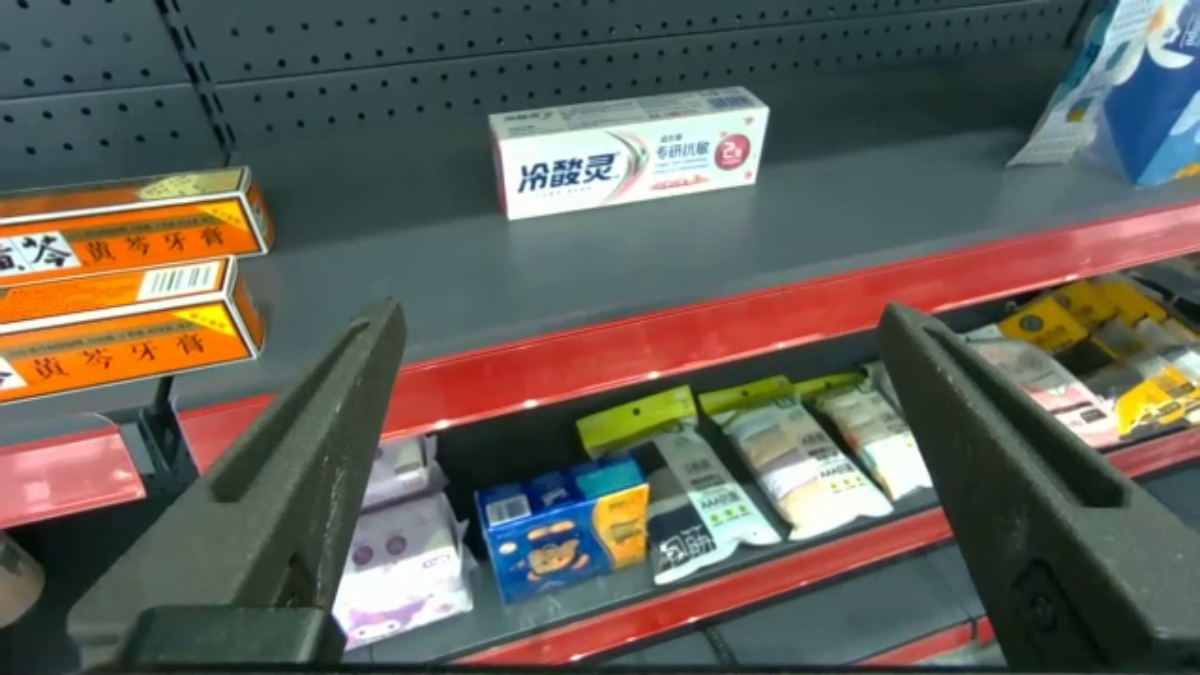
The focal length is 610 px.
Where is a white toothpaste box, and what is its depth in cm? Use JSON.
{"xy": [629, 154], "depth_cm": 41.6}
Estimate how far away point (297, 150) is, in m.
0.523
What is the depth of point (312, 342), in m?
0.339
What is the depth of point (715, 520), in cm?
67.5
